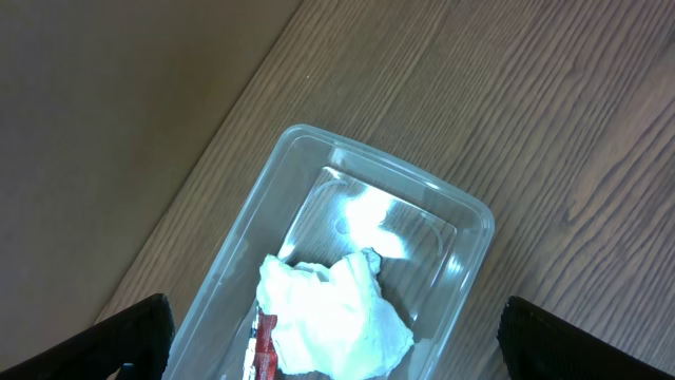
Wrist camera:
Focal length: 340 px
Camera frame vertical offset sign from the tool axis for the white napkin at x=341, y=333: Down.
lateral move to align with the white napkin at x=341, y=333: Right: 0.005 metres.
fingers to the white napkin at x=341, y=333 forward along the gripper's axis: 0.159 metres.
